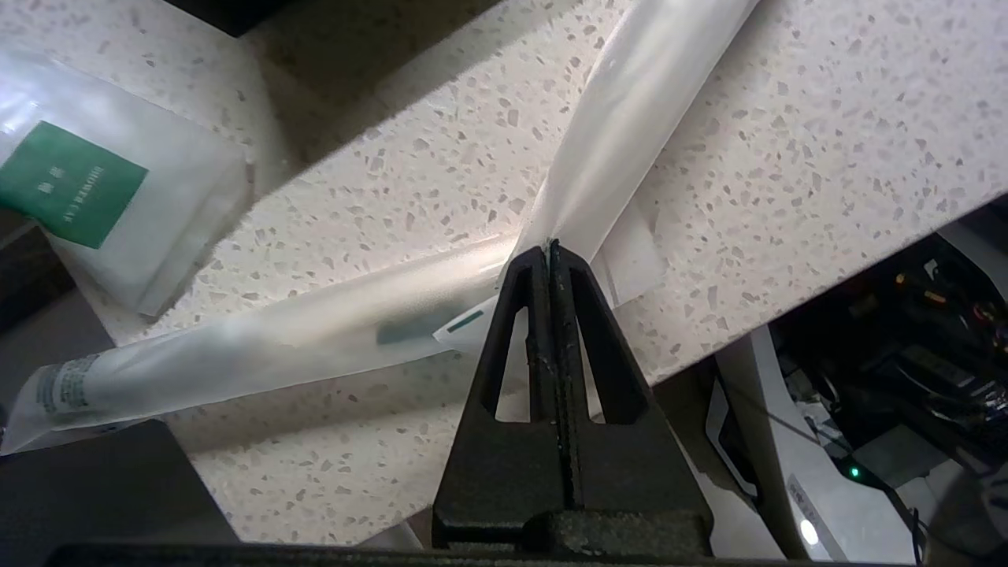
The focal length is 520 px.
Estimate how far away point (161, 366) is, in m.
0.163
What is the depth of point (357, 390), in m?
0.180
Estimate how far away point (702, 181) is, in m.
0.164
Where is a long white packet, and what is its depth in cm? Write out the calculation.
Location: (127, 179)
Edges: (57, 252), (135, 96)
Apparent span = sqrt((135 - 57)^2 + (252 - 96)^2) = 174 px
True span: about 5.3 cm
Depth = focal length * true span / apparent span = 520 * 5.3 / 174 = 15.8 cm
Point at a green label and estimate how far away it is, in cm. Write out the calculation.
Location: (68, 182)
Edges: (44, 227), (87, 141)
Apparent span = sqrt((87 - 44)^2 + (227 - 141)^2) = 96 px
True span: about 2.7 cm
Depth = focal length * true span / apparent span = 520 * 2.7 / 96 = 14.6 cm
